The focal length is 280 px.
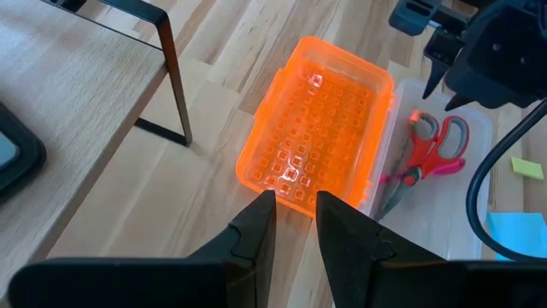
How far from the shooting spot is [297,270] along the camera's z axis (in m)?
0.286

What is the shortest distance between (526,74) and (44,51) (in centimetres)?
30.7

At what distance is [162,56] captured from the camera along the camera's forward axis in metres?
0.177

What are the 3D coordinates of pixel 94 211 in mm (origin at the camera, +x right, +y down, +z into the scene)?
(-180, 55, 273)

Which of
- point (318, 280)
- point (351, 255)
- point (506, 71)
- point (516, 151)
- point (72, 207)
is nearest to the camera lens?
point (351, 255)

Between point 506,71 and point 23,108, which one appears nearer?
point 23,108

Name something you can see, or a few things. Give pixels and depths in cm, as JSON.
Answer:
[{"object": "pink pen", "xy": [449, 168], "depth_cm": 34.4}]

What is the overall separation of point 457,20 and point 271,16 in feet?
0.839

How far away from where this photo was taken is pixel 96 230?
267 mm

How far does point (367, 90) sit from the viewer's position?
15.03 inches

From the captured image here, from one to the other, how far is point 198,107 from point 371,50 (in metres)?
0.271

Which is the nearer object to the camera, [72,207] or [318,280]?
[72,207]

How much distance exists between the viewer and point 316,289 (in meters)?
0.283

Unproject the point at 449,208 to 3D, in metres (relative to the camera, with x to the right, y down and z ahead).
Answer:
(0.217, 0.064, 0.341)

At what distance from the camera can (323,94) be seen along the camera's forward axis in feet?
1.208

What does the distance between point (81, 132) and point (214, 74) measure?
22.4cm

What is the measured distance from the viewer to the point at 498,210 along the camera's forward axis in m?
0.354

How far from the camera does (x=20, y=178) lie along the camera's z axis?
0.420 ft
